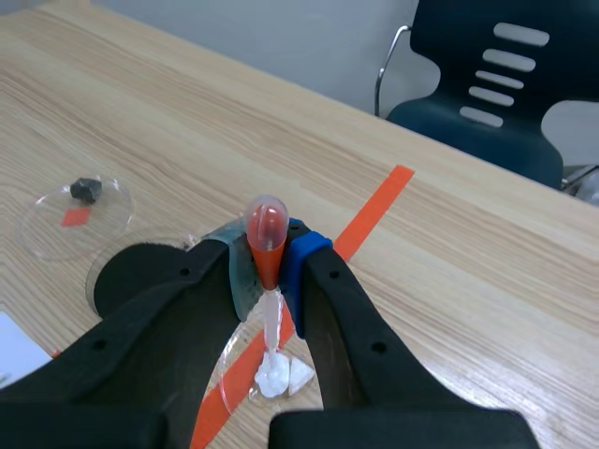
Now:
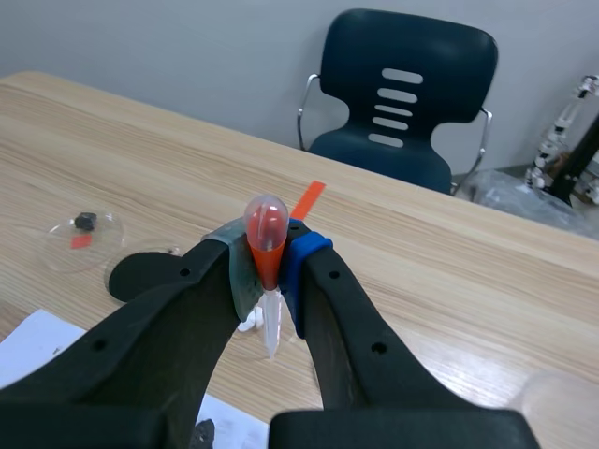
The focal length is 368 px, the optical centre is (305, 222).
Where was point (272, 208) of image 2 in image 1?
moved
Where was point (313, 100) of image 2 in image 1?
[398, 59]
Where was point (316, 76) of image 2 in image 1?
[407, 28]
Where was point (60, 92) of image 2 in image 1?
[99, 23]
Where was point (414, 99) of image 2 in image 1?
[530, 66]
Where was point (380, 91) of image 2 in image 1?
[487, 53]
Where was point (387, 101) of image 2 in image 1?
[493, 67]
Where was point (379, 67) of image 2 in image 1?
[491, 21]
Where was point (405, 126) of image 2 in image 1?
[511, 101]
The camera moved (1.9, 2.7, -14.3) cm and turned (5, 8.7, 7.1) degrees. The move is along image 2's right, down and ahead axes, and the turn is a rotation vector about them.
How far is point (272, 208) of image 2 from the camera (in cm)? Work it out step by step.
Match in image 1: it moved, so can't triangulate
Depth by eye ≈ 9.8 cm
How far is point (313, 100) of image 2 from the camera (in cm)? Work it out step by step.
Match in image 1: (398, 59)
Lens distortion: small
Corrected for the turn = (398, 59) rotated by (-5, -8.7, -7.1) degrees = (321, 93)
Parallax in x = 321 − 313 = 8 px, too small to triangulate
Depth by eye ≈ 116.7 cm
